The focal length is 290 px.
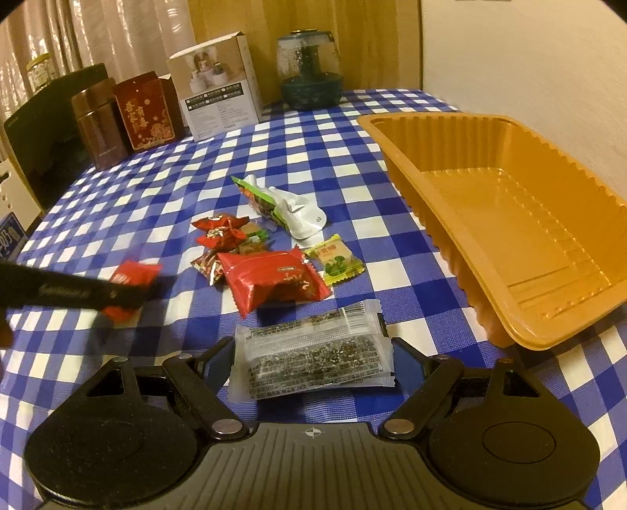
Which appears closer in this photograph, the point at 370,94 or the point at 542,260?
the point at 542,260

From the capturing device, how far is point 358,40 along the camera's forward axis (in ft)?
1.61

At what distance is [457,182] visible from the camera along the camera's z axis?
0.28 meters

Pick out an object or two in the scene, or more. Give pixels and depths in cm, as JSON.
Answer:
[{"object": "white printed cardboard box", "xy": [220, 98], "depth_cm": 43.9}, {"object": "blue-and-white checked tablecloth", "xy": [165, 188], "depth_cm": 36.4}, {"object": "ribbed orange plastic tray", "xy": [506, 220], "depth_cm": 23.2}]

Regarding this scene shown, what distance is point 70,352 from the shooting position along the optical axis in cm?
18.8

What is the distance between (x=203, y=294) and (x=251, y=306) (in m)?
0.07

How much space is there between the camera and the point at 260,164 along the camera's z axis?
362 millimetres

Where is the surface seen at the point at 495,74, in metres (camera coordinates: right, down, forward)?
(0.299, -0.322, 0.328)

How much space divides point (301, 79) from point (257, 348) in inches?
19.87

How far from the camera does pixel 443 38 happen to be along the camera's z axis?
0.41 meters

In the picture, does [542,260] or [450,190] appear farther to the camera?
[450,190]

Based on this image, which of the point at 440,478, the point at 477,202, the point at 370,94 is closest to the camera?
the point at 440,478

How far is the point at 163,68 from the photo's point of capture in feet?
3.46

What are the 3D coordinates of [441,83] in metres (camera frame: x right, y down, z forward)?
(0.280, -0.411, 0.500)

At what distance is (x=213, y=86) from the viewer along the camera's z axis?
41.8 cm

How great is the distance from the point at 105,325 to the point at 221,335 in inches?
4.78

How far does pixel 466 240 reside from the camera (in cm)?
13.1

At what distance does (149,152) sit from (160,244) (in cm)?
36.3
